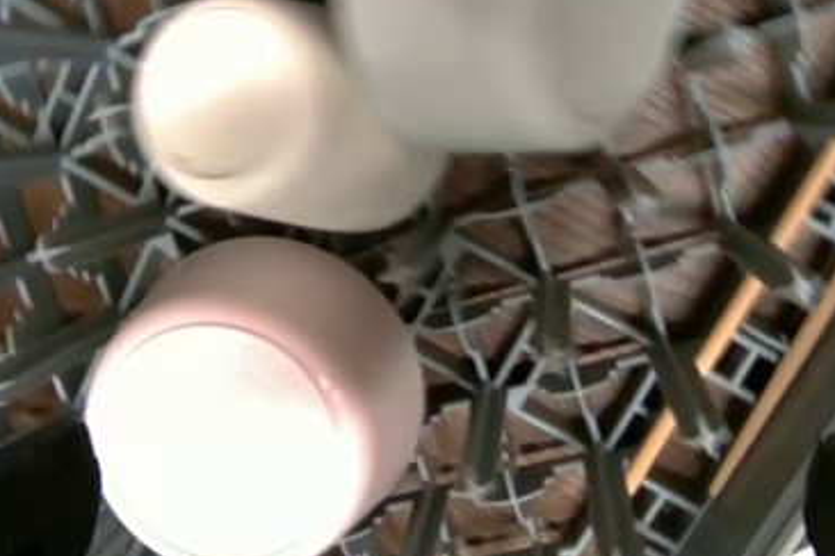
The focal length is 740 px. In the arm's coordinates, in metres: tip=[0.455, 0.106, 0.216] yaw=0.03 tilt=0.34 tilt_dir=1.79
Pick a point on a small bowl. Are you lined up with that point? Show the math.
Small bowl: pixel (254, 377)
Going straight down, the gripper lands at: (487, 220)
Error right in the image ≈ -0.070 m
Error up in the image ≈ -0.038 m
Image right, in the arm's axes = (cos(yaw), sin(yaw)) = (cos(0.03), sin(0.03)) = (1.000, 0.030)
Image up, in the arm's axes = (-sin(yaw), cos(yaw)) = (-0.030, 1.000)
Move = error right × image right + error up × image up = -0.070 × (1.000, 0.030) + (-0.038) × (-0.030, 1.000) = (-0.069, -0.040) m
Goal = tip + move = (0.455, 0.106) + (-0.069, -0.040) = (0.386, 0.066) m
Distance to move = √((-0.069)² + (-0.040)²) = 0.080 m
Lined up (within 0.02 m)? 0.080 ≥ 0.02, so no
